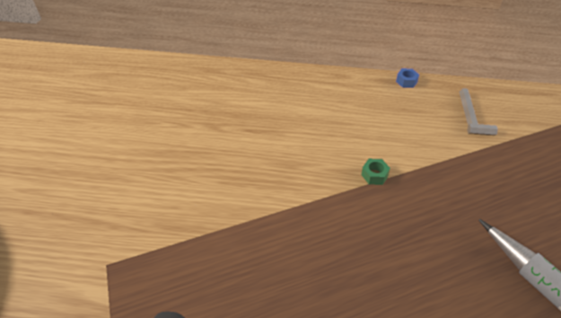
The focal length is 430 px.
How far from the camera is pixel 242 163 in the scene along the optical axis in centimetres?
35.5

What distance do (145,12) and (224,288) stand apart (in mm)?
2021

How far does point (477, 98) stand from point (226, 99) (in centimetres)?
24.4

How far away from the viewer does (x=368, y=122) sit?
15.16 inches

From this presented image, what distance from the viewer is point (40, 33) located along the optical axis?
6.334ft

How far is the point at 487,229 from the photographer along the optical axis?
29.2cm

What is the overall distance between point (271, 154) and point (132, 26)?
1.829m

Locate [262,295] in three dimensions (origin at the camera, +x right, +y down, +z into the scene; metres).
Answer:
(-0.011, 0.086, 0.277)

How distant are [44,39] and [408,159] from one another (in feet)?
6.431

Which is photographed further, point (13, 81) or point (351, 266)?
point (13, 81)

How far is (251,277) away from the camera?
11.26 inches

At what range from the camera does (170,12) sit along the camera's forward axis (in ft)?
6.735

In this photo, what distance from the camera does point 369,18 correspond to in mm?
2000

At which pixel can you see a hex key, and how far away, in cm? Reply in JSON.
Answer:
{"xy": [472, 118], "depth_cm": 37.4}

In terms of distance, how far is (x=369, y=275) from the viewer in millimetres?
283

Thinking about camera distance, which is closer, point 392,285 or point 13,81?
point 392,285

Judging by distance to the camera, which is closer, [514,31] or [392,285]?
[392,285]

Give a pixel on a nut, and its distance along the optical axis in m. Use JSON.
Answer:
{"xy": [378, 167], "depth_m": 0.342}

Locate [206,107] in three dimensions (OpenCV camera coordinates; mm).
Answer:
(-67, -48, 404)
